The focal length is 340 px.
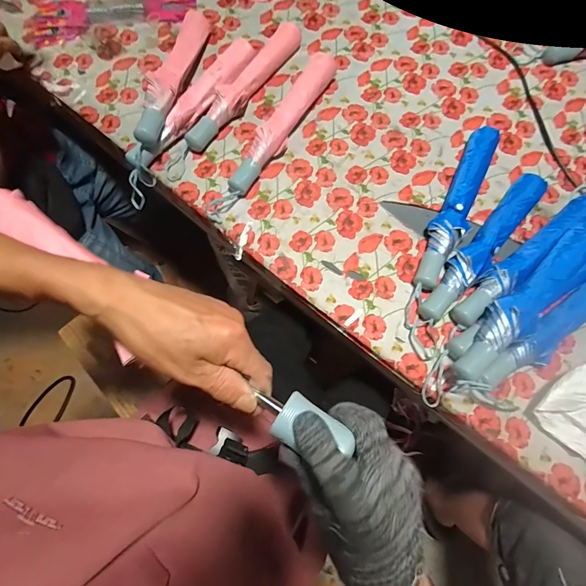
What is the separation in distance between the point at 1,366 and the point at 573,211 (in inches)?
70.98

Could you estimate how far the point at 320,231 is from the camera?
614 millimetres

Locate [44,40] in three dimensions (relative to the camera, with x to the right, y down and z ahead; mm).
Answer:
(-577, -586, 783)

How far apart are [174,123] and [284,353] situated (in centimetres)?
49.5

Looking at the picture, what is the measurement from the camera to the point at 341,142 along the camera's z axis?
0.677m

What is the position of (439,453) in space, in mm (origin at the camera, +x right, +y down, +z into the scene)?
(481, 527, 1107)

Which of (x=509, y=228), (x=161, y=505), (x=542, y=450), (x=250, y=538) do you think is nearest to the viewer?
(x=161, y=505)

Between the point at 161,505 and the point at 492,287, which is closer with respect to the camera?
the point at 161,505

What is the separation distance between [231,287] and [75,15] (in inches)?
35.03

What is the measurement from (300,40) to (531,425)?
874 mm

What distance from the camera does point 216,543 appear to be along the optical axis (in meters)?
0.306

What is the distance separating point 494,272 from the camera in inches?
22.25

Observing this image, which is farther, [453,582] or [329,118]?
[453,582]

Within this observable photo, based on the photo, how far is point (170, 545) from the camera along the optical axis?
267 millimetres

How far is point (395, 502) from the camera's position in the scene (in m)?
0.228

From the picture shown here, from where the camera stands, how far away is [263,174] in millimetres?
648

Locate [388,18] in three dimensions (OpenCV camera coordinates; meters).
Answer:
(0.222, -0.640, 0.785)

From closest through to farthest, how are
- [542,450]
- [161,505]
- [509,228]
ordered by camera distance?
[161,505] < [542,450] < [509,228]

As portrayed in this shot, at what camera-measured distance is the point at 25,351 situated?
1309 mm

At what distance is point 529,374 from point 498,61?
26.82 inches

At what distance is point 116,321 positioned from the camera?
0.227m

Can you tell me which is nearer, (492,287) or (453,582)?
(492,287)

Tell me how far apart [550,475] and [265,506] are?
43.7cm
